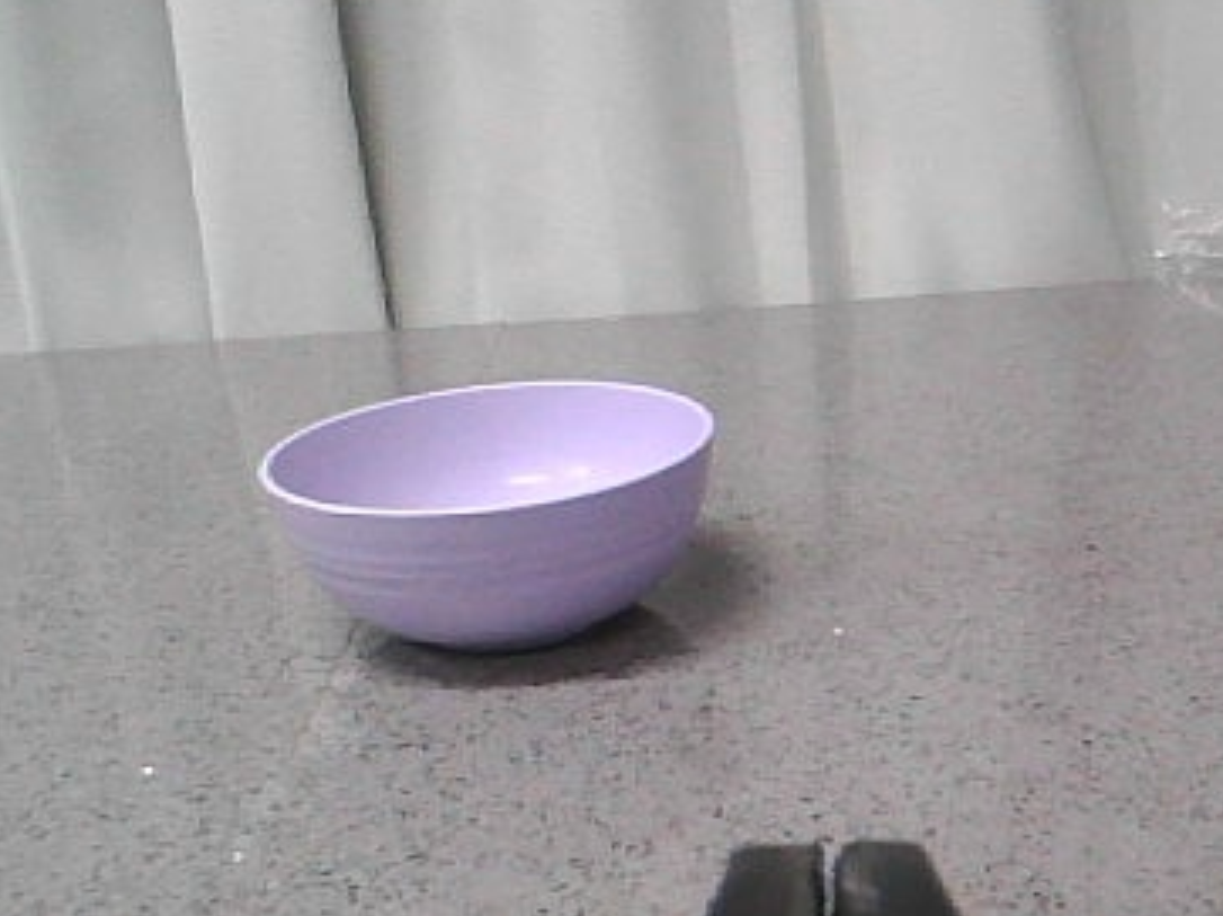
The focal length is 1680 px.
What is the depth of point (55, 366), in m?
0.88
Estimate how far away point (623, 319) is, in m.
0.93
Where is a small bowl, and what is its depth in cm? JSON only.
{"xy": [508, 515], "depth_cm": 44.3}
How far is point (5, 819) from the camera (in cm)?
41.9
